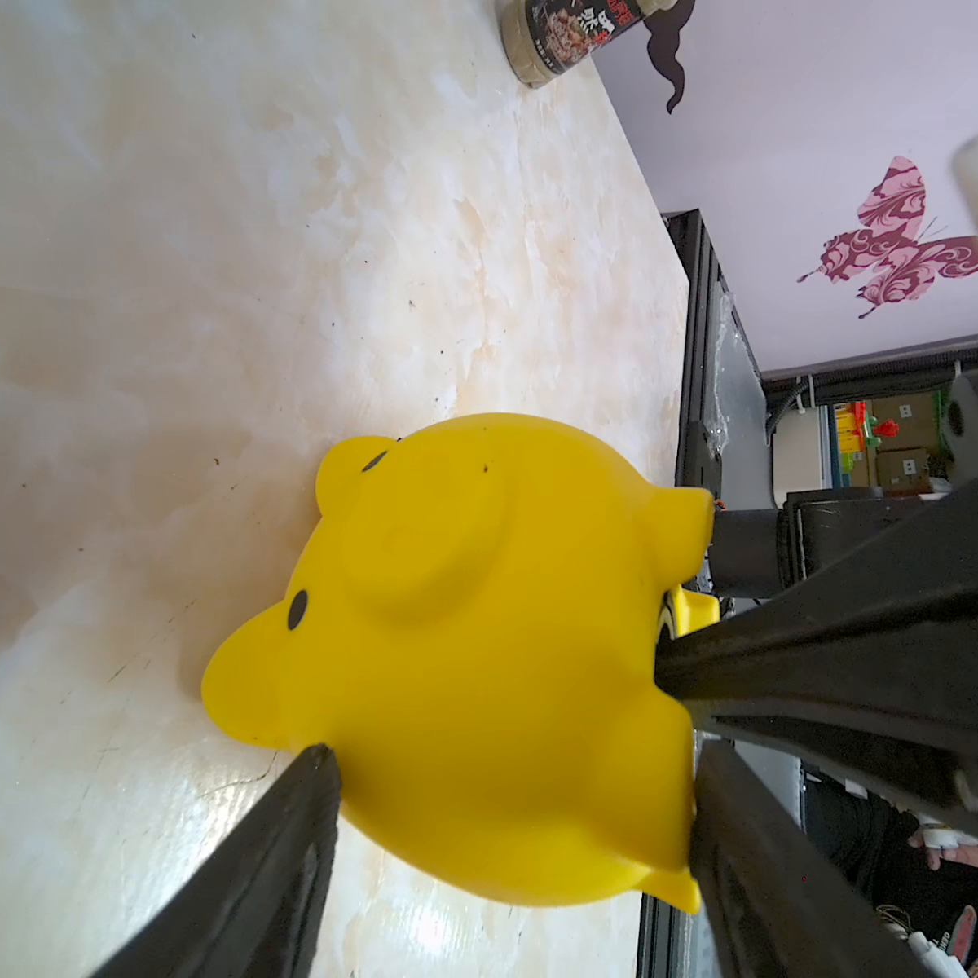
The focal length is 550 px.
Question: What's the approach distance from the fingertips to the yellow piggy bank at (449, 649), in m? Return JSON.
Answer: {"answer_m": 0.014}

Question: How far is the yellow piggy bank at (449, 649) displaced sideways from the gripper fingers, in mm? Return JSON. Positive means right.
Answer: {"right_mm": -10}

